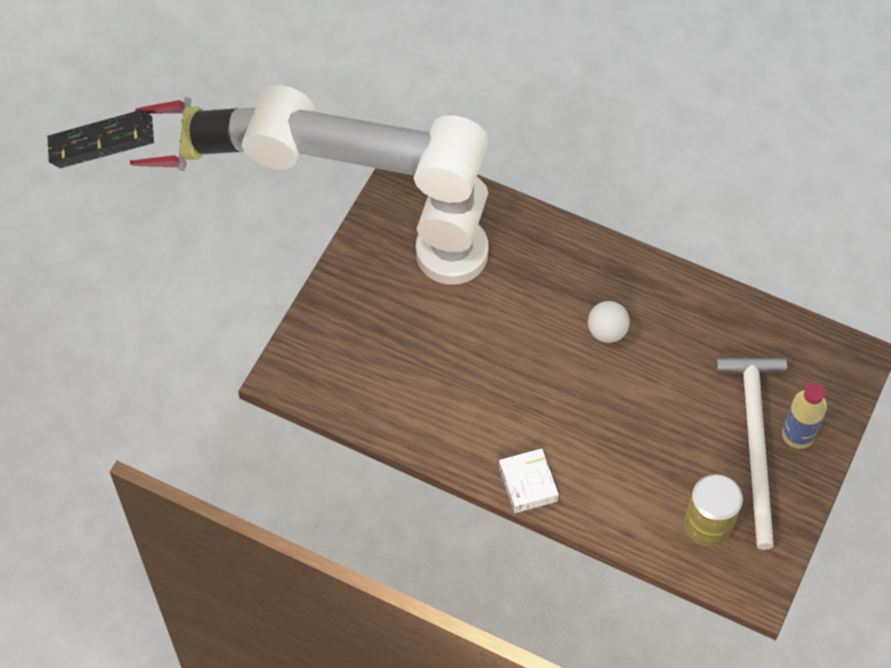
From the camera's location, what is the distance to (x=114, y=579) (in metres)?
3.640

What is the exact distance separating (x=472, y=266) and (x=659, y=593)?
948 mm

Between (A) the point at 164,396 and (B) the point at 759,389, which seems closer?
(B) the point at 759,389

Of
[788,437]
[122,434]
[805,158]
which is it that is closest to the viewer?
[788,437]

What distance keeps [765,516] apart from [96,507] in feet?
4.889

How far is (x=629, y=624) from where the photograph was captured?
360.1 centimetres

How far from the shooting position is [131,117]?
302.1 cm

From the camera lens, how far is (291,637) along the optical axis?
111.92 inches

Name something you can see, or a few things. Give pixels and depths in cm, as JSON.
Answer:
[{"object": "box", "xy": [100, 139], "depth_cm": 303.6}]

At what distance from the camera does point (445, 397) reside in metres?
2.942

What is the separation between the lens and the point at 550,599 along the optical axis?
11.891ft

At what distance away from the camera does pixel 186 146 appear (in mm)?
2968

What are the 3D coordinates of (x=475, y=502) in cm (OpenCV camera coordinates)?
(4.7, 26.1, 287.2)

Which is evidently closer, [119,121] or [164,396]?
[119,121]

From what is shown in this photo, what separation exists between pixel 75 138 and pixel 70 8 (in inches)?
54.12

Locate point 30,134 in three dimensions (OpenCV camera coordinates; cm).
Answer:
(-93.1, -44.8, 415.6)

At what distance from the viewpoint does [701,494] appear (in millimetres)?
2743

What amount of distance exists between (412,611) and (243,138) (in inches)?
33.53
